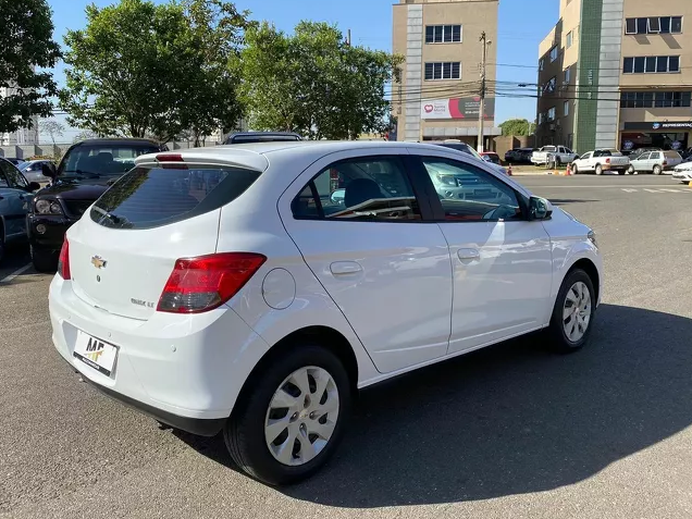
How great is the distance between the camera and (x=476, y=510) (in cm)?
299

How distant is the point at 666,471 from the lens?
335cm

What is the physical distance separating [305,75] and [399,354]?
83.6 feet

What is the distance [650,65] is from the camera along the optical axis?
51642mm

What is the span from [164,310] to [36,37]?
542 inches

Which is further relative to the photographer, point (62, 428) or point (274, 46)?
point (274, 46)

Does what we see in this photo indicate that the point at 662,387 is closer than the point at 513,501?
No

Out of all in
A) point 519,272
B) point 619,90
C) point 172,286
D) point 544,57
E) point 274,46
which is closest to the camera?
point 172,286

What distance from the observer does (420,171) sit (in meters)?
3.92

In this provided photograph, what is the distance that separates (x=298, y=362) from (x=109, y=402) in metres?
1.74

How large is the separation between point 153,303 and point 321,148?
4.23 ft

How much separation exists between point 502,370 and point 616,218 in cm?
1125

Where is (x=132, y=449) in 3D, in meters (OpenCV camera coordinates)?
(-1.20, 1.07, 3.50)

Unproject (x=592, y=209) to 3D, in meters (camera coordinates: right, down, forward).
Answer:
(6.58, -1.35, 16.84)

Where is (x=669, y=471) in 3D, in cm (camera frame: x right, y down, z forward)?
(169, 111, 335)

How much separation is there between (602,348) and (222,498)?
359 cm

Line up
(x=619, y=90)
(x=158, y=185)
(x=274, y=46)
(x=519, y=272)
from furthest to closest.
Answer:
(x=619, y=90) → (x=274, y=46) → (x=519, y=272) → (x=158, y=185)

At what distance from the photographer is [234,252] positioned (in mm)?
2873

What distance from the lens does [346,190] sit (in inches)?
141

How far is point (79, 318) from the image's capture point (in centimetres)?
334

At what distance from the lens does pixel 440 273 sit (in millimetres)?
3737

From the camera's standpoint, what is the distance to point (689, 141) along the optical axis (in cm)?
5436

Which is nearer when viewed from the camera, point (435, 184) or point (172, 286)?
point (172, 286)
